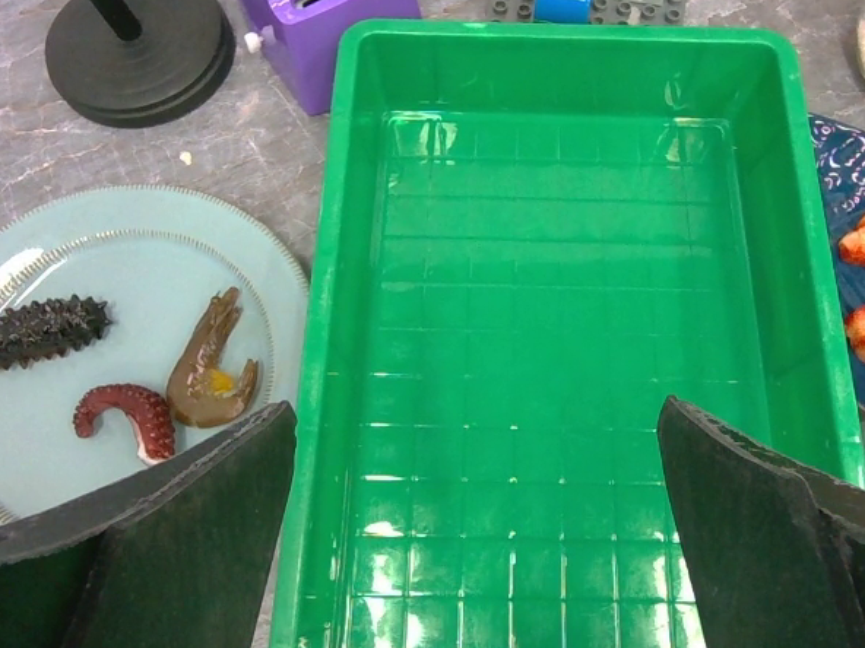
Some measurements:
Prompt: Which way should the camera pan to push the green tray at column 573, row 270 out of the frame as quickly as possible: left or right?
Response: Left

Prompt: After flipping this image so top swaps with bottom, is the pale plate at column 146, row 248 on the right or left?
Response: Left

